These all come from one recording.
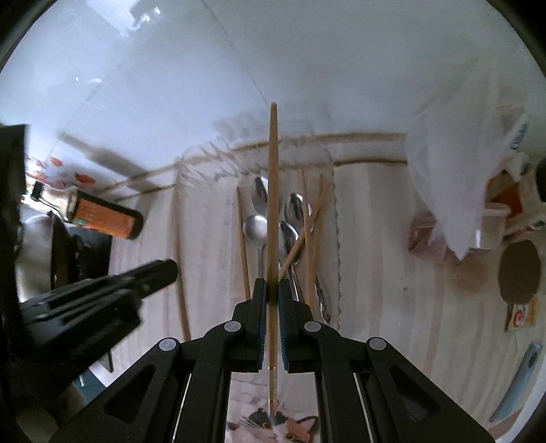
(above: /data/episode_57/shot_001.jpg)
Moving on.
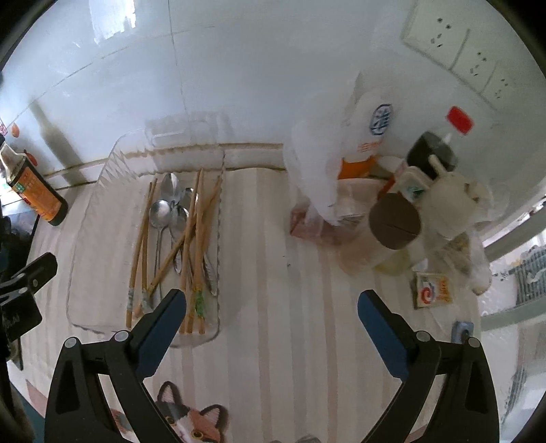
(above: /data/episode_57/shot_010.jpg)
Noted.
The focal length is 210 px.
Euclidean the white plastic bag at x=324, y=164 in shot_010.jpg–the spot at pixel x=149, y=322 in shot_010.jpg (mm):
193
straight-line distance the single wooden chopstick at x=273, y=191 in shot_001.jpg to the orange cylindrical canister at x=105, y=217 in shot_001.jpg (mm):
314
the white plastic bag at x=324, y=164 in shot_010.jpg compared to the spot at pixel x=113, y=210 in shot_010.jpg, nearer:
white plastic bag at x=324, y=164 in shot_010.jpg
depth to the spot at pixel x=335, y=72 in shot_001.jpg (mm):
132
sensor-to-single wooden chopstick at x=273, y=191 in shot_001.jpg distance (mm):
129
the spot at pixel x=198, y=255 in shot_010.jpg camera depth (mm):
252
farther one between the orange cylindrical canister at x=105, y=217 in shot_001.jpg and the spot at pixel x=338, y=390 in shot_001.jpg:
orange cylindrical canister at x=105, y=217 in shot_001.jpg
